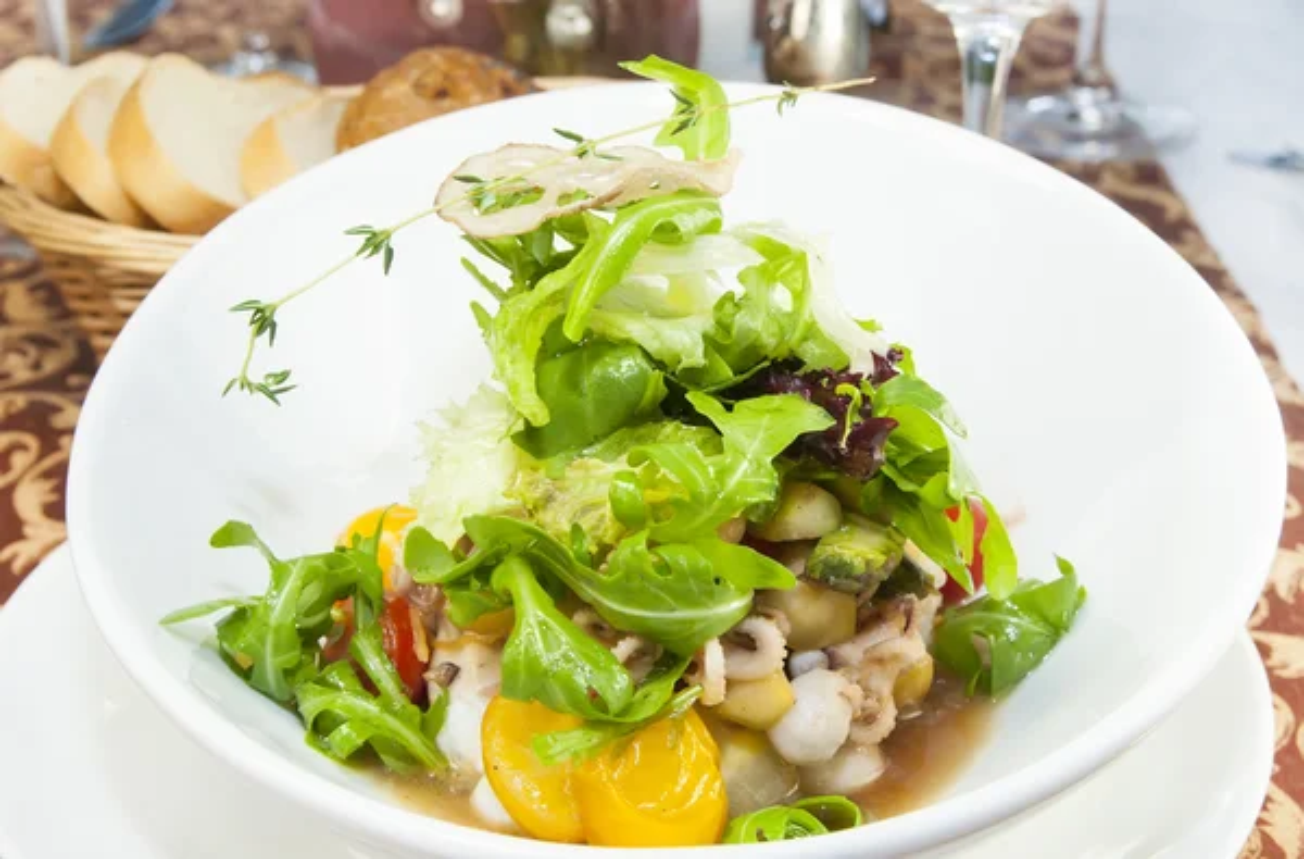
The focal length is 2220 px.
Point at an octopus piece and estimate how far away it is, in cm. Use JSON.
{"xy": [883, 660], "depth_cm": 42.9}
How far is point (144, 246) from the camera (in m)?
0.595
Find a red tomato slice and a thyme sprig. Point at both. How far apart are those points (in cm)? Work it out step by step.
Red tomato slice: at (392, 642), depth ≈ 44.3 cm
Thyme sprig: at (483, 203), depth ≈ 42.1 cm
Offset in the image plane ≈ 8.8 cm
Depth offset = 44.3 - 42.1 = 2.2 cm
Total distance = √(offset in the image plane² + depth offset²) = √(8.8² + 2.2²) = 9.1 cm
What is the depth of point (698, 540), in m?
0.408
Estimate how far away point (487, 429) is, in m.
0.444
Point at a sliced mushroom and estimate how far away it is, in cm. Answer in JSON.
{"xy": [566, 183], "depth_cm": 42.9}
